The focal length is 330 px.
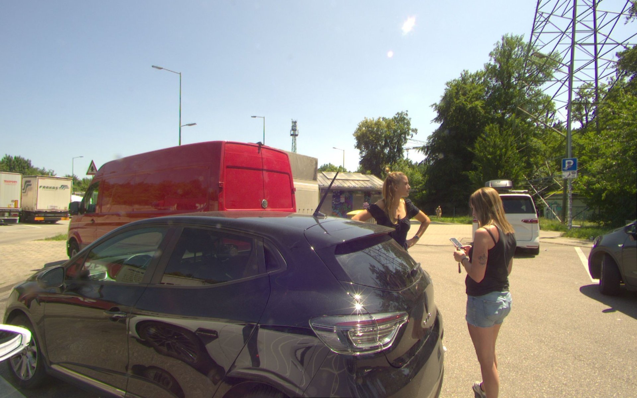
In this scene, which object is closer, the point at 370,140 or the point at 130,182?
the point at 130,182

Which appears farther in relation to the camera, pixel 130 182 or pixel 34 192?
pixel 34 192

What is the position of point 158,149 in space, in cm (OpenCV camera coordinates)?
(-297, -99, 605)

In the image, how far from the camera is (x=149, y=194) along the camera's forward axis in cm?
602

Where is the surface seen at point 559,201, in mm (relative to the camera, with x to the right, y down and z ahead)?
(26913, -362, 36467)

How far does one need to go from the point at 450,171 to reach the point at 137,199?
53.1m

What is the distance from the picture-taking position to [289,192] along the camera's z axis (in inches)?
240

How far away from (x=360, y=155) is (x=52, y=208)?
5238cm

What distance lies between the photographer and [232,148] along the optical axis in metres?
5.11

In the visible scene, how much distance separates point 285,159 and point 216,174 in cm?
152

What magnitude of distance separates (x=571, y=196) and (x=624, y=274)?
37179 mm

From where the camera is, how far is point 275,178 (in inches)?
228

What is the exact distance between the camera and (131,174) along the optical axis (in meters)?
6.55

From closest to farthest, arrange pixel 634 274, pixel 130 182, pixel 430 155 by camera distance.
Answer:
1. pixel 634 274
2. pixel 130 182
3. pixel 430 155

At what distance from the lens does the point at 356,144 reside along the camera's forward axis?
2560 inches

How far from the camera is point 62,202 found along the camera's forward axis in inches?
1125

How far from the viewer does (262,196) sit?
18.1 ft

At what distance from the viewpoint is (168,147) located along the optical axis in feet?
19.4

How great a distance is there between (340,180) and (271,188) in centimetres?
2470

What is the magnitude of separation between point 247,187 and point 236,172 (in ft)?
0.97

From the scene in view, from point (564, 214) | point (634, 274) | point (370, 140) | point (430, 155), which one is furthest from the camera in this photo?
point (370, 140)

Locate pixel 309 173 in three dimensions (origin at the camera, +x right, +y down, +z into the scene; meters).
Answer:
(-0.27, -0.86, 9.29)

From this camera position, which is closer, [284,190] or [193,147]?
[193,147]
